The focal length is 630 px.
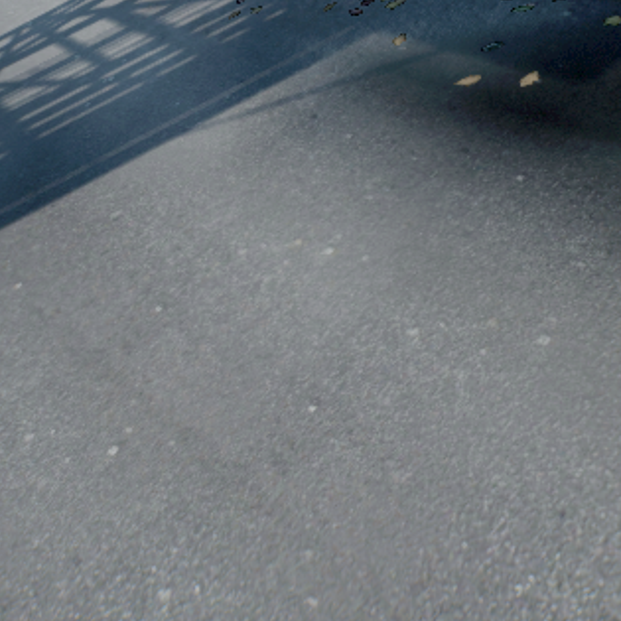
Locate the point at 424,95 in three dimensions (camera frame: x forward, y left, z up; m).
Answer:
(4.72, -0.90, 1.69)

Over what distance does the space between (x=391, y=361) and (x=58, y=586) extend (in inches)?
76.4

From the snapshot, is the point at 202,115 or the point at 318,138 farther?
the point at 202,115

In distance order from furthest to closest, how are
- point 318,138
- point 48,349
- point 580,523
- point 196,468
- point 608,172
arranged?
point 318,138
point 48,349
point 608,172
point 196,468
point 580,523

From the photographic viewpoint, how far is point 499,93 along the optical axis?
14.6 ft

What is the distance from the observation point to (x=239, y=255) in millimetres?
4296

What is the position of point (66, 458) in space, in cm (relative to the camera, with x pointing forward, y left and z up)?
(373, 138, -80)

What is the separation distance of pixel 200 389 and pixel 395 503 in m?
1.32

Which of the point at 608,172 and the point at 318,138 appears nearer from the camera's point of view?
the point at 608,172

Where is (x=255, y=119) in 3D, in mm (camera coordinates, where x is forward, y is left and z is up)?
(5316, 482, 1687)

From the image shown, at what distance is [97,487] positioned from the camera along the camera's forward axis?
3.54 metres

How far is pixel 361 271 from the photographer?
3841 millimetres

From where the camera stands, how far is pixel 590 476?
2.75 m

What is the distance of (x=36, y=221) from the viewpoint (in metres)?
5.44

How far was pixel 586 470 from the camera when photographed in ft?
9.07

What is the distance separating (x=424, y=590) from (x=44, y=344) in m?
2.96

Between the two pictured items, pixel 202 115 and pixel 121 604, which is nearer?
pixel 121 604

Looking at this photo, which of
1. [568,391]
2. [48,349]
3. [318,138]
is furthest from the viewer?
[318,138]

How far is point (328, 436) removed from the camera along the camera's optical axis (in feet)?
10.7

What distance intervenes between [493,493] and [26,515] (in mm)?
2433

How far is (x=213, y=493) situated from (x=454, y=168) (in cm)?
247

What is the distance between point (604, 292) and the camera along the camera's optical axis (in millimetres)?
3212

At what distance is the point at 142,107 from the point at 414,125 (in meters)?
3.04
